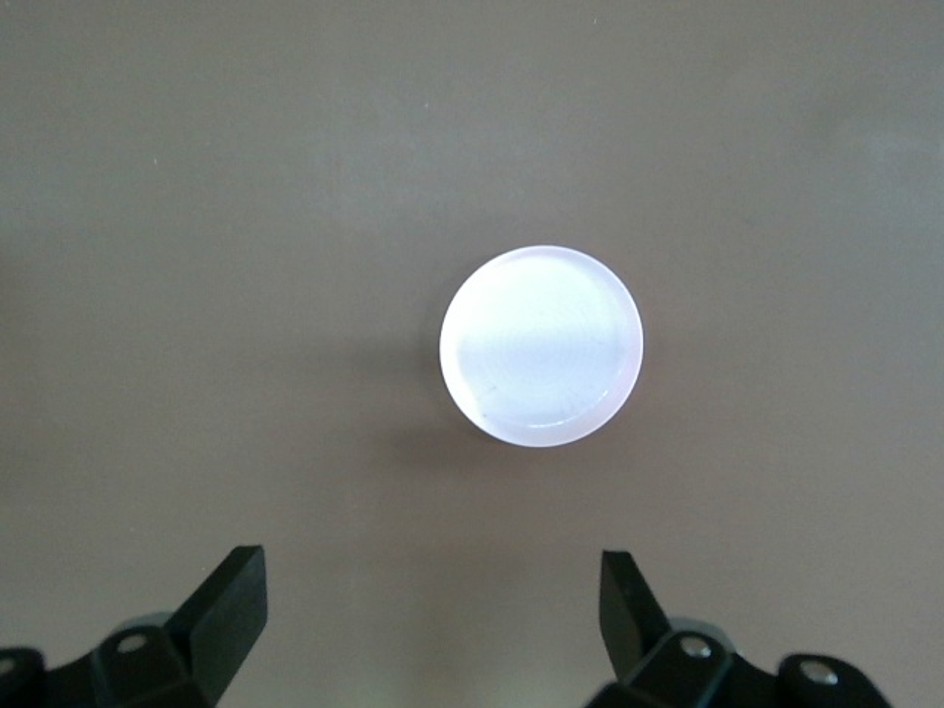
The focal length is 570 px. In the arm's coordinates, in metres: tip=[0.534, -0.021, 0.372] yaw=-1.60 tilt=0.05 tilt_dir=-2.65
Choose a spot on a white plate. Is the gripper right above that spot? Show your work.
White plate: pixel (542, 328)
Spot straight below the gripper: (450, 359)
Offset right in the picture ≈ 0.085 m
Offset up in the picture ≈ 0.026 m
Picture right, in the arm's axes = (cos(yaw), sin(yaw)) = (cos(-1.60), sin(-1.60)) = (-0.029, -1.000)
Picture up, in the arm's axes = (-sin(yaw), cos(yaw)) = (1.000, -0.029)
Move = offset right × picture right + offset up × picture up = 0.085 × (-0.029, -1.000) + 0.026 × (1.000, -0.029) = (0.024, -0.086) m
New position = tip + move = (0.534, -0.021) + (0.024, -0.086) = (0.558, -0.107) m
Distance to move = √(0.024² + (-0.086)²) = 0.089 m
Lined up (within 0.02 m)? 0.089 ≥ 0.02, so no
